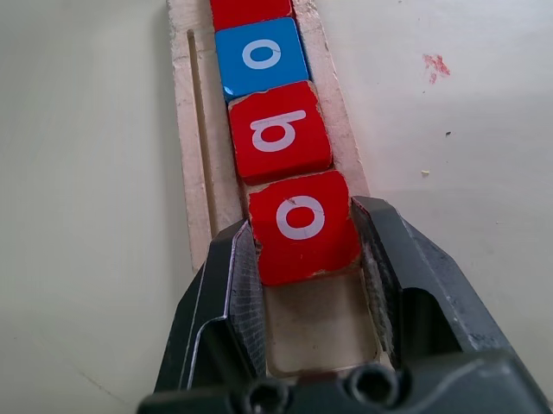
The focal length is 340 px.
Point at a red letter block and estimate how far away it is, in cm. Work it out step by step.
Position in the image: (304, 230)
Edge pixels: (255, 237), (350, 219)
Apparent span = sqrt((350 - 255)^2 + (237 - 219)^2) = 97 px
Actual span: about 2.7 cm
Depth = focal length * actual span / apparent span = 340 * 2.7 / 97 = 9.5 cm
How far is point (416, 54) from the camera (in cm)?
12.8
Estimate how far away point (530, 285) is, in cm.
10.1
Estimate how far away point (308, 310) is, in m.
0.10
